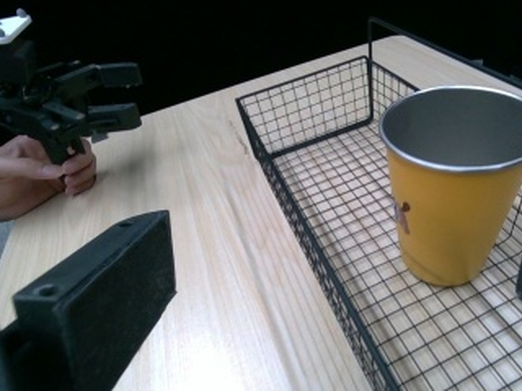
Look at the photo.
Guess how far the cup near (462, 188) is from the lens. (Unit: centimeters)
About 17.1 cm.

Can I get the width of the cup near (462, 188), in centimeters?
I'd say 7.7 cm.

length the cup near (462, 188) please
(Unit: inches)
I'd guess 4.5 in.

